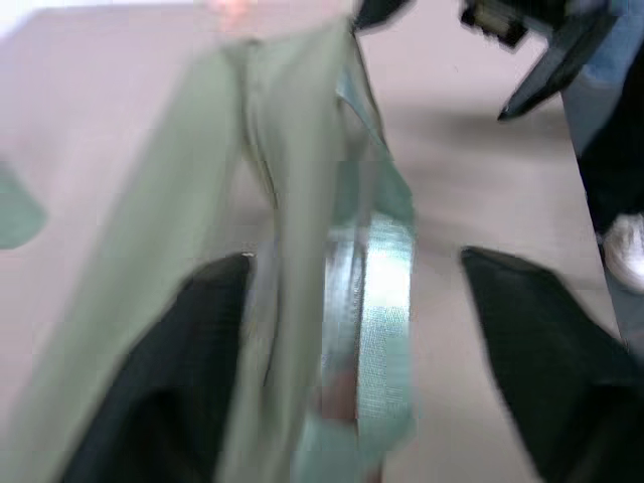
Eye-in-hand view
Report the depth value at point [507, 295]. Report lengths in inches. roughly 3.1 in
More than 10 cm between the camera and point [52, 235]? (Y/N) Y
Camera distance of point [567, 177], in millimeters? roughly 309 mm
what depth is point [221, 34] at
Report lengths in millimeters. roughly 525 mm
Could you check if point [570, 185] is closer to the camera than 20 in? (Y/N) Y
